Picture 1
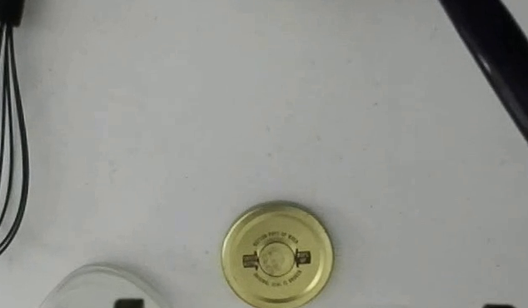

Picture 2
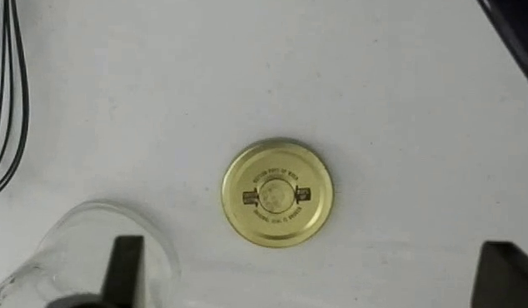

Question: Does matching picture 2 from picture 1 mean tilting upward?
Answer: no

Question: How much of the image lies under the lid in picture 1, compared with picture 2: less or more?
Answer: less

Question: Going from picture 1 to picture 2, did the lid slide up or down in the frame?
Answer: up

